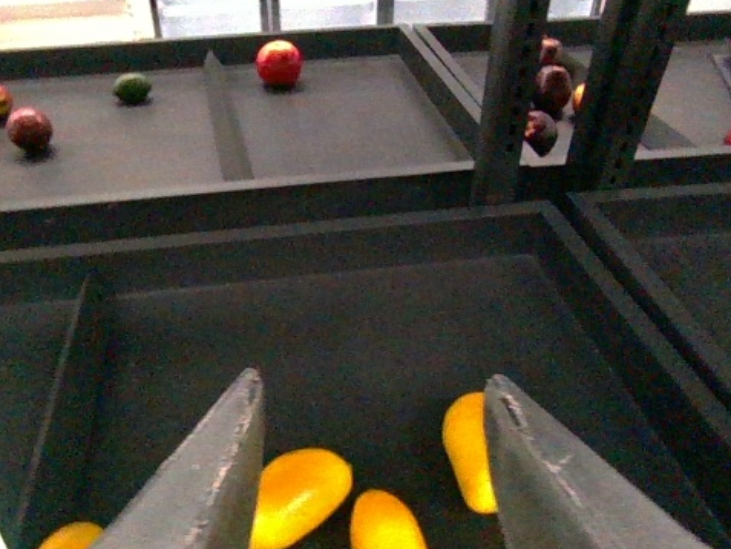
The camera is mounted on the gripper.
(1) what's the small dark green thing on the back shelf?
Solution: a small green fruit, maybe fake
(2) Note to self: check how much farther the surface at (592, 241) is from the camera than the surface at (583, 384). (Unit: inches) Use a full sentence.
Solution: Depth-wise, the surface at (592, 241) exceeds the surface at (583, 384) by 4.9 inches.
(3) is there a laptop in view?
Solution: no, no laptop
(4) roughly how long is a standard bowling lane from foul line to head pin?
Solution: It's about 18.3 m, or 60 feet.
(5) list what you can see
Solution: Several yellow mango-like fruits, some red and dark round fruits, a small green one, black trays, dark upright posts, windows and two grey gripper fingers.
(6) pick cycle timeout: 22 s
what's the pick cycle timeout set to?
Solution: The pick cycle timeout is 22 s.
